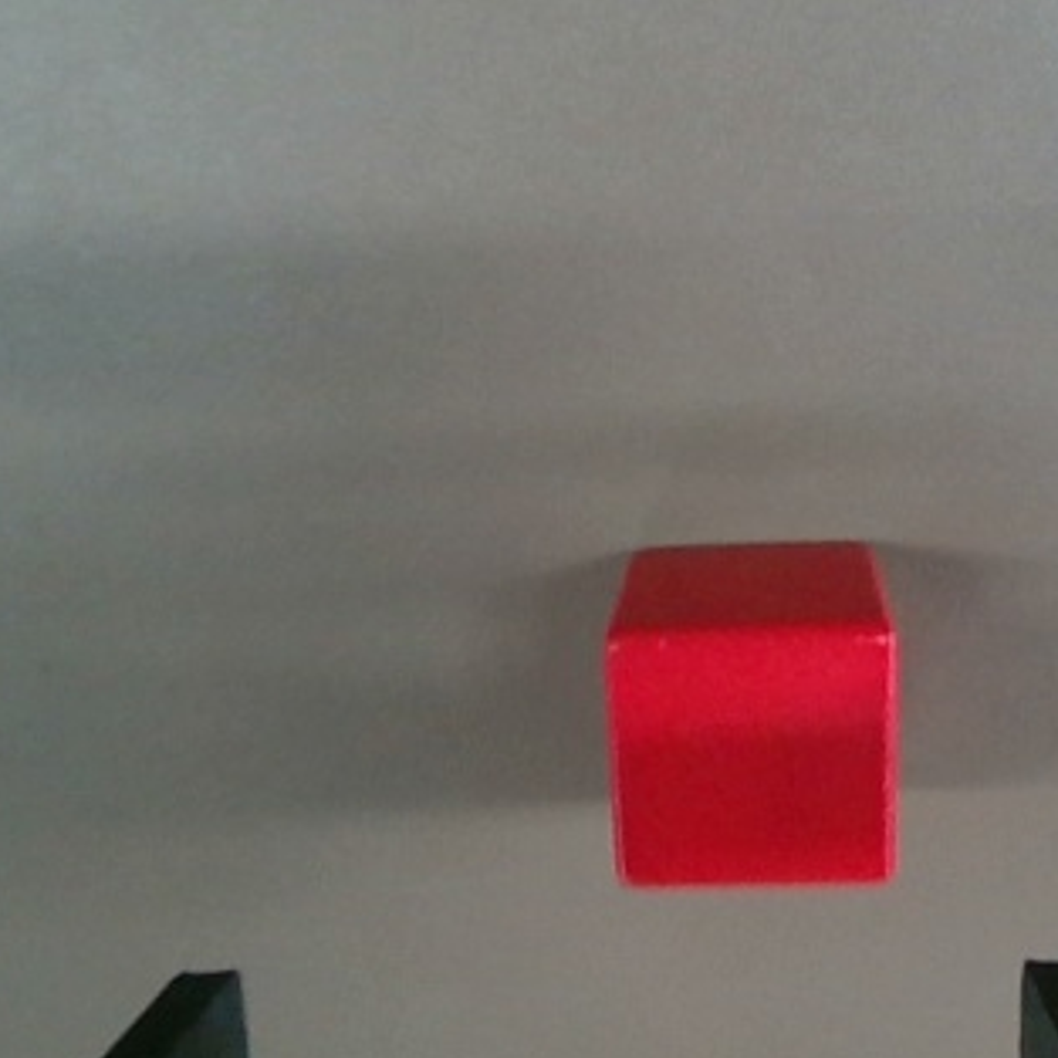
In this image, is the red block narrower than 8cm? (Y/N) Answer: Y.
